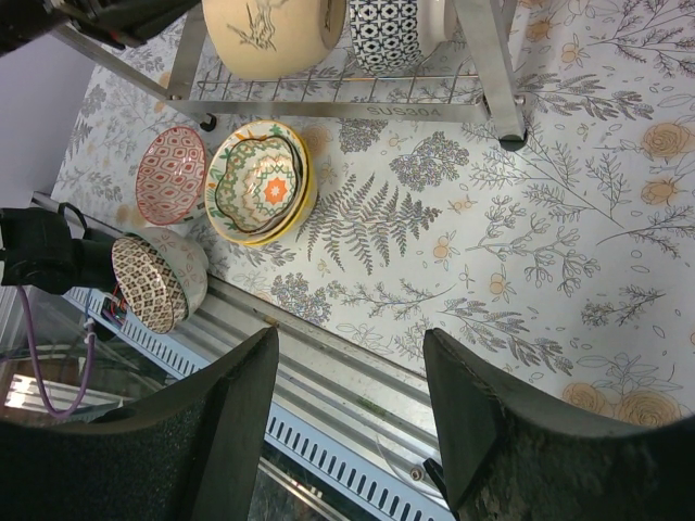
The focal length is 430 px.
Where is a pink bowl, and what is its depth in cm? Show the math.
Location: (169, 181)
Endpoints: (171, 128), (171, 224)
Span in pixels = 224 − 128 = 96 px
True span ≈ 11.5 cm
Distance = focal length × true span / span in pixels = 430 × 11.5 / 96 = 51.5 cm
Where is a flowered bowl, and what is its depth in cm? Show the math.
Location: (256, 189)
Endpoints: (243, 229), (275, 138)
Span in pixels = √((275 − 243)² + (229 − 138)²) = 96 px
True span ≈ 9.6 cm
Distance = focal length × true span / span in pixels = 430 × 9.6 / 96 = 43.0 cm
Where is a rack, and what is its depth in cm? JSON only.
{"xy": [432, 92], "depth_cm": 40.6}
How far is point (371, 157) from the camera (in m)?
0.427
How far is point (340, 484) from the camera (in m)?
0.391
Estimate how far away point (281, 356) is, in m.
0.443
